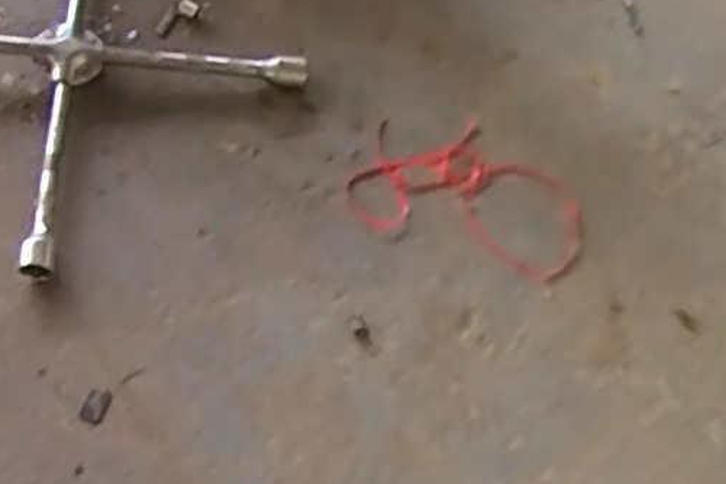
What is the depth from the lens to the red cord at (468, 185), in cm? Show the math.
Edges: (349, 178), (582, 248)
Physical size parallel to the image plane ≈ 22.0 cm
Size in pixels = √((582 − 349)² + (248 − 178)²) = 243 px
Focal length ≈ 930 px
Distance = focal length × physical size ÷ size in pixels = 930 × 22.0 ÷ 243 = 84.2 cm
